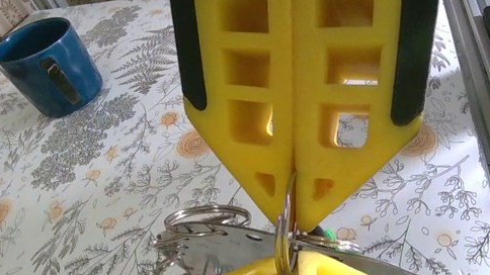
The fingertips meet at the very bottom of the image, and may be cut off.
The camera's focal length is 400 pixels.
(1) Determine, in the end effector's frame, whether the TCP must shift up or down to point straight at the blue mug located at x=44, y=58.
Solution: down
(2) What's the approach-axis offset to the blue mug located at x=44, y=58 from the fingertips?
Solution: around 33 cm
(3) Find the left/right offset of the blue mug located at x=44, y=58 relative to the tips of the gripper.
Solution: left: 25 cm
